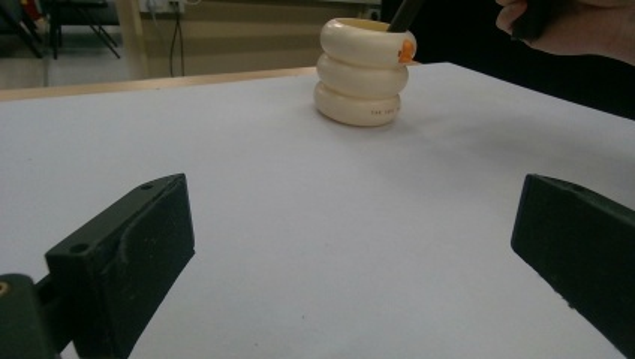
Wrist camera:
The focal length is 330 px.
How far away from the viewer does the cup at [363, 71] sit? I'd say 0.325 meters.
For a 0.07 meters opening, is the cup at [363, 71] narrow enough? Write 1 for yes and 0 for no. 0
